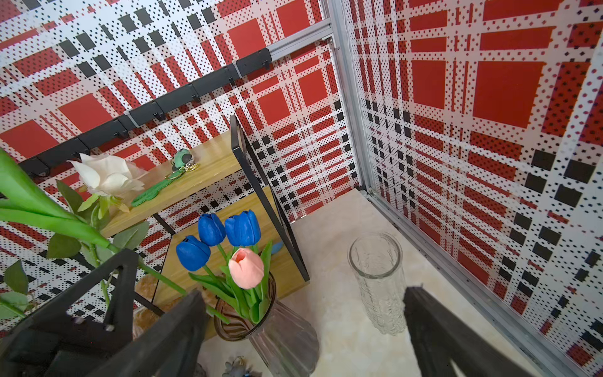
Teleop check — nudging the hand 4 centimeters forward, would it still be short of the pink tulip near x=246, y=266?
yes

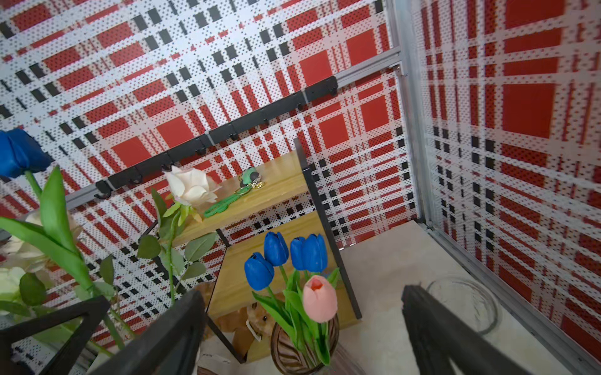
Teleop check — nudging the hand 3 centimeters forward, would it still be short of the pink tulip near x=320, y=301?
yes

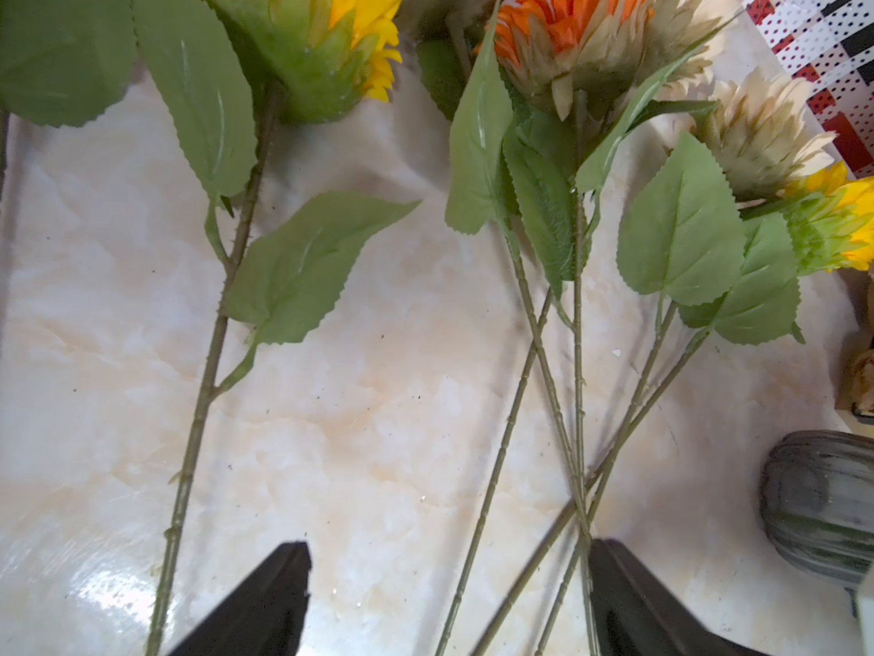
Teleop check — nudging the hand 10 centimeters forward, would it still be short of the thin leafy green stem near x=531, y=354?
yes

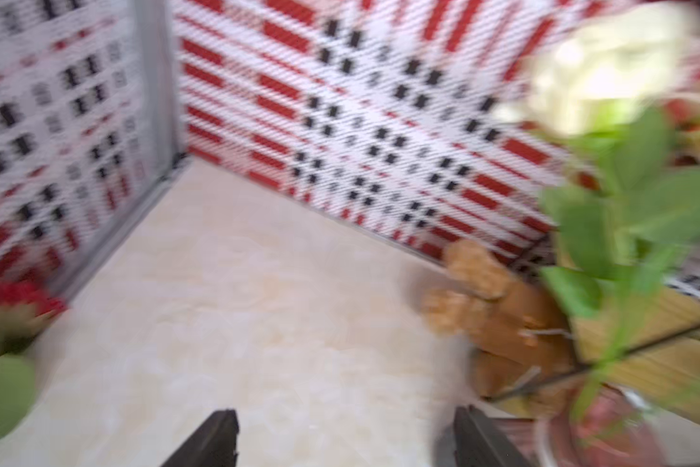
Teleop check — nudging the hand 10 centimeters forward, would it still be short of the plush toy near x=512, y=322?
yes

